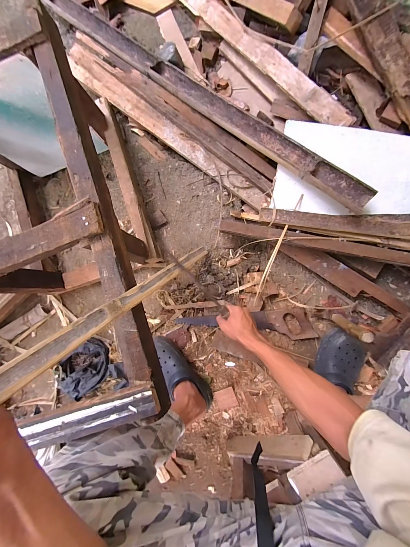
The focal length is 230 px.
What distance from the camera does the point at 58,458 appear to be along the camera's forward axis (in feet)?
1.208

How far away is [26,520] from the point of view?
21.4 cm

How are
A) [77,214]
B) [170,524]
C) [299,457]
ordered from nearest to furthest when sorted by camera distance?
[170,524], [77,214], [299,457]

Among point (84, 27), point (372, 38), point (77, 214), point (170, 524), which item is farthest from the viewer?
point (84, 27)

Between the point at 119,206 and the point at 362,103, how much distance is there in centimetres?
80.2

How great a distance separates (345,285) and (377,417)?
423 millimetres

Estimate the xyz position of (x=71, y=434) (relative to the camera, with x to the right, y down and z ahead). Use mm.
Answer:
(-235, 284, 407)

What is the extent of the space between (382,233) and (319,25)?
0.573m

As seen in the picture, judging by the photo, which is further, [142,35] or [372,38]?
[142,35]

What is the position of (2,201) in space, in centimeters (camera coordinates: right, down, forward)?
(-77.2, -27.4, 88.0)

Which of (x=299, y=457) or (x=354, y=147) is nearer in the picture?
(x=299, y=457)

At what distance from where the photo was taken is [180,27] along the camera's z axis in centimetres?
79.9

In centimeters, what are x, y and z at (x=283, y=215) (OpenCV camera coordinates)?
(21.5, -15.8, 63.2)

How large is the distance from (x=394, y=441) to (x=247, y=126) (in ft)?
2.441

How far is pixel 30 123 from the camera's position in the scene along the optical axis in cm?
63.8

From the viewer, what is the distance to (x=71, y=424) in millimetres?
412

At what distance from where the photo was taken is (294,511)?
1.283 ft

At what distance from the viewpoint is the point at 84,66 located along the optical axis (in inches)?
30.40

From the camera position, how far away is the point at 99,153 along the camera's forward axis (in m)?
0.816

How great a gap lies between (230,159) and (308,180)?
24.3 centimetres

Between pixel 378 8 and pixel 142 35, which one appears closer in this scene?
pixel 378 8

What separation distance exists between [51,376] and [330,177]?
1091 mm

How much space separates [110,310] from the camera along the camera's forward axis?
0.379 m
